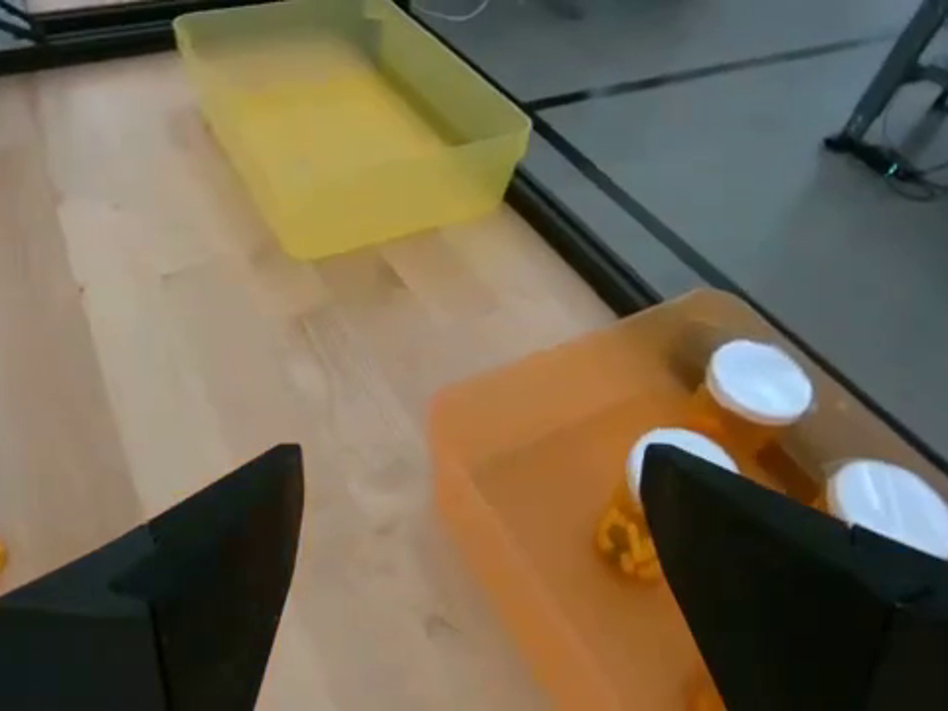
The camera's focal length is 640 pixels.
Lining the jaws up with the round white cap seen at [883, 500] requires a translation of 7 inches right and 3 inches down.
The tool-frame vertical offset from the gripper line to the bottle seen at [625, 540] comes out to 5 inches down.
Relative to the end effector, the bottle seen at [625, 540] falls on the right.
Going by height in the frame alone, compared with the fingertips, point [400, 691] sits lower.
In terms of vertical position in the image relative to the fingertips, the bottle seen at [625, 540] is further down.
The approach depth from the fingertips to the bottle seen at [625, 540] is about 6 inches.
